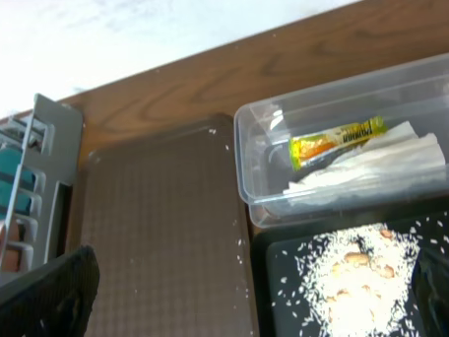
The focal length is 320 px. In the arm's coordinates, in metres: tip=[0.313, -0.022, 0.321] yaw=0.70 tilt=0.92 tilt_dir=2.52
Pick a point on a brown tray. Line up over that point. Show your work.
Brown tray: pixel (160, 210)
Going straight down, the gripper lands at: (336, 305)
Error right in the picture ≈ -0.251 m
Error up in the picture ≈ 0.133 m
Picture right, in the arm's axes = (cos(yaw), sin(yaw)) = (cos(0.70), sin(0.70)) = (0.765, 0.644)
Picture up, in the arm's axes = (-sin(yaw), cos(yaw)) = (-0.644, 0.765)
Move = error right × picture right + error up × picture up = -0.251 × (0.765, 0.644) + 0.133 × (-0.644, 0.765) = (-0.278, -0.060) m
Goal = tip + move = (0.313, -0.022) + (-0.278, -0.060) = (0.035, -0.082) m
Length of the move = √((-0.278)² + (-0.060)²) = 0.284 m
Lined up before moving (within 0.02 m)? 0.284 ≥ 0.02, so no
